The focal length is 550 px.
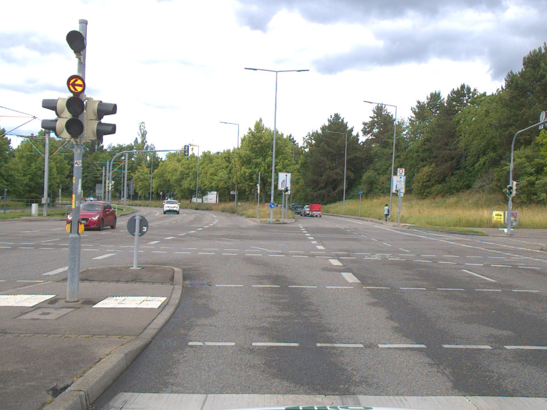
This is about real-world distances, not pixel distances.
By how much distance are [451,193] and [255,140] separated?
25721mm

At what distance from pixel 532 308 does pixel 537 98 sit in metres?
54.9

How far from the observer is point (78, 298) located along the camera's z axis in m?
8.12

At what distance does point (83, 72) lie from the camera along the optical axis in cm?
801

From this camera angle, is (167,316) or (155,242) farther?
(155,242)

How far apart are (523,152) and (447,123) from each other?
2139 cm

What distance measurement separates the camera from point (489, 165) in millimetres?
60796

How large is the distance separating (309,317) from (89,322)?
111 inches

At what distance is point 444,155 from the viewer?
68961 millimetres

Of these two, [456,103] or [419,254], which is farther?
[456,103]

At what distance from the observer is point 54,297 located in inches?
333

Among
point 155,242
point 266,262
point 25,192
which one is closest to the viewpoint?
point 266,262

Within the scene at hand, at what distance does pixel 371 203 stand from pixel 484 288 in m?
69.0

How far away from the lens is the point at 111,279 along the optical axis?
10.4 m

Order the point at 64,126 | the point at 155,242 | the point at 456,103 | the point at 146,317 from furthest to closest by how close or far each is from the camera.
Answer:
the point at 456,103 → the point at 155,242 → the point at 64,126 → the point at 146,317

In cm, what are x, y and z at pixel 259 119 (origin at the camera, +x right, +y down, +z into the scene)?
(-162, -938, 6361)

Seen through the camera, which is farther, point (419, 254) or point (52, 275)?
point (419, 254)

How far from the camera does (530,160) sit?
49.0 meters

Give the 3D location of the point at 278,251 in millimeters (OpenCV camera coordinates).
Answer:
(169, 1416, 17636)

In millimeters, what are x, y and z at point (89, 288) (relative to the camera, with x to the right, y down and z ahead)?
(-3118, 1340, 9517)

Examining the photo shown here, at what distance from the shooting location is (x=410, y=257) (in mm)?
16146

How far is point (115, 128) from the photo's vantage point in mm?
8098

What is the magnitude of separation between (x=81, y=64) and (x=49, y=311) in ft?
10.9
